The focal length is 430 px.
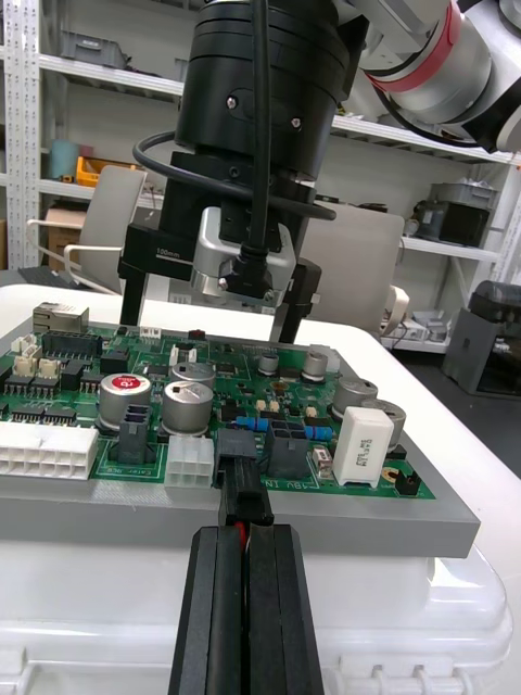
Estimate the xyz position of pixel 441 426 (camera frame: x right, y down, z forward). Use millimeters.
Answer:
(238, 104, 548)

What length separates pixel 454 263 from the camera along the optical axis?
3.04 meters

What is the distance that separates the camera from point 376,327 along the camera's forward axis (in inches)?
73.91

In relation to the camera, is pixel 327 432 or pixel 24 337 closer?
pixel 327 432

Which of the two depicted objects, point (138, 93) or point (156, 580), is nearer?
point (156, 580)

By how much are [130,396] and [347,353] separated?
0.64m

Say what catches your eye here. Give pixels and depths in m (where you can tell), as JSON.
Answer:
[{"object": "black connector", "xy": [236, 444], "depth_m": 0.137}, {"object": "red wire", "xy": [241, 533]}, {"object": "board", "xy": [65, 370], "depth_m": 0.180}]

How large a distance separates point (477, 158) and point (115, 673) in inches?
122.95

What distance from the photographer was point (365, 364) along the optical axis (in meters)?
0.72

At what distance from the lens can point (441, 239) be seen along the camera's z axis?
2662 millimetres

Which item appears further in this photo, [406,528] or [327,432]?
[327,432]

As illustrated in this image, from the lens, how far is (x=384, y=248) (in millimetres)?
1817

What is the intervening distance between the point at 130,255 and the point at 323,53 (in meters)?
0.14

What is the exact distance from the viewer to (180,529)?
4.89 inches

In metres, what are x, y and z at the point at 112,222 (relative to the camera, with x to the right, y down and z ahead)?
(-0.561, -0.481, 1.647)

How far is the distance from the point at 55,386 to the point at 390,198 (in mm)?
3027

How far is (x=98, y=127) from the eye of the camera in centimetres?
244.5

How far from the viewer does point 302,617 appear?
8.2 centimetres
